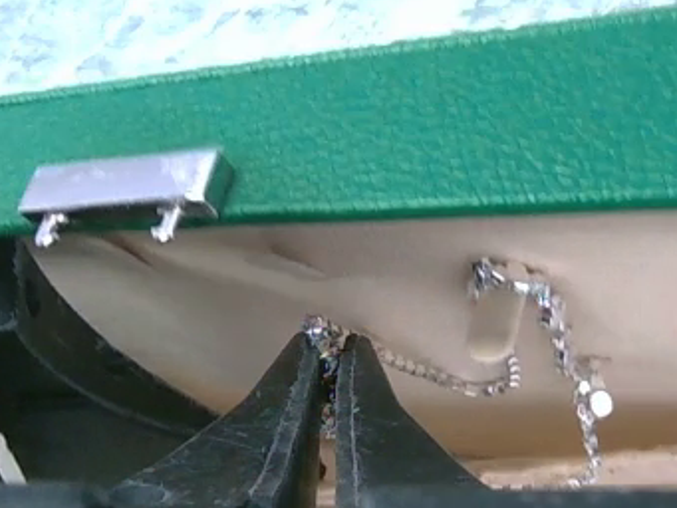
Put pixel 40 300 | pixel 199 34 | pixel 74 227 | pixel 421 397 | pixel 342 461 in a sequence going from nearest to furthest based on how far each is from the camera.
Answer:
pixel 342 461 < pixel 74 227 < pixel 40 300 < pixel 421 397 < pixel 199 34

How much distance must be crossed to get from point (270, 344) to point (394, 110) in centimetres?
9.8

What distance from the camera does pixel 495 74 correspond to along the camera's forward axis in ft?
0.32

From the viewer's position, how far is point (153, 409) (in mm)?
178

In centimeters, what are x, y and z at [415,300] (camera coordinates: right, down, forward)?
(1.5, 0.9, 15.3)

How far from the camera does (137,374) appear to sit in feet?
0.59

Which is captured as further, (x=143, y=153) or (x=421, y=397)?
(x=421, y=397)

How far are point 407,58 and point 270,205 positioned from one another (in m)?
0.03

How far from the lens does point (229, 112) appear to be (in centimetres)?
11.1

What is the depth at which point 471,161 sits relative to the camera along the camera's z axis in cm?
9.2

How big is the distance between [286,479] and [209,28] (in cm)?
37.6

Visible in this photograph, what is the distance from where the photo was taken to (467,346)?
16.1cm

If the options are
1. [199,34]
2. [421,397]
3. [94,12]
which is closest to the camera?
[421,397]

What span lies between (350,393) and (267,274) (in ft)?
0.17

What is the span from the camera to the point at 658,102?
0.09 m

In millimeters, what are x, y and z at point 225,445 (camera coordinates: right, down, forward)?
(-13, 22, 92)

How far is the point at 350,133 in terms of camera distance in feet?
0.33

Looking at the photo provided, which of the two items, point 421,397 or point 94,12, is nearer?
point 421,397

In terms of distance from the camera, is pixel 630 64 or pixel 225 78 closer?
pixel 630 64

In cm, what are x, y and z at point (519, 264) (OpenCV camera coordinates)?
(3.1, 0.2, 13.4)

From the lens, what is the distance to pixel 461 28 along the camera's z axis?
0.36 m

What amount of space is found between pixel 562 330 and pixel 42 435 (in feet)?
0.37

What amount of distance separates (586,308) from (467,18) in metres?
0.25
